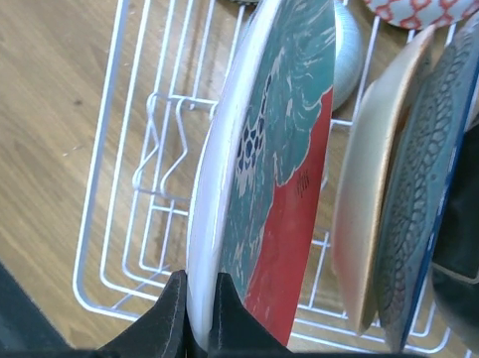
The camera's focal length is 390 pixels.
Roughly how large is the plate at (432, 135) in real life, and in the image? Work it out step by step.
Physical size ≈ 14.9 cm
Edges: (382, 325), (460, 29)
Size in the image = √((460 - 382)² + (325 - 29)²) = 306 px
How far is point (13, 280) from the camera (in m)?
0.448
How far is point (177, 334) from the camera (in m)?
0.087
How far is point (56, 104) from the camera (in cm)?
42.0
